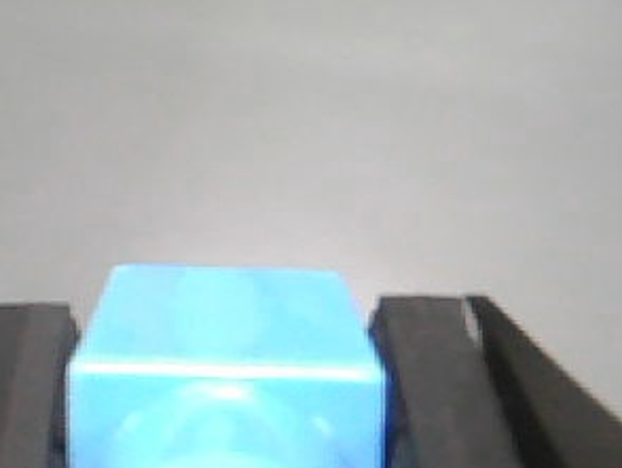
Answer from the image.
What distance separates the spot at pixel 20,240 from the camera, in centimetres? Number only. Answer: 150.3
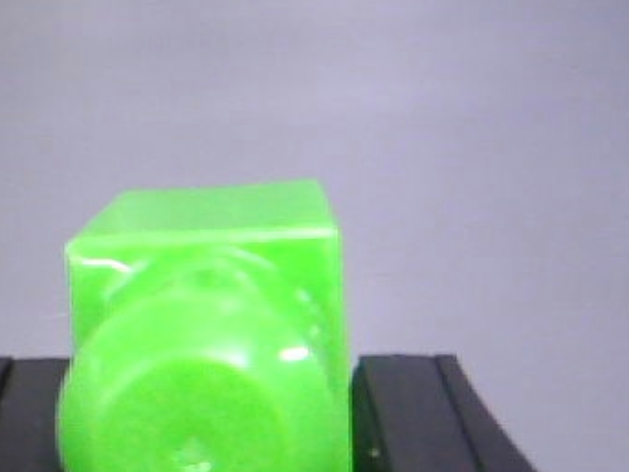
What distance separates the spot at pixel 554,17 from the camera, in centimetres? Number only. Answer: 215.7
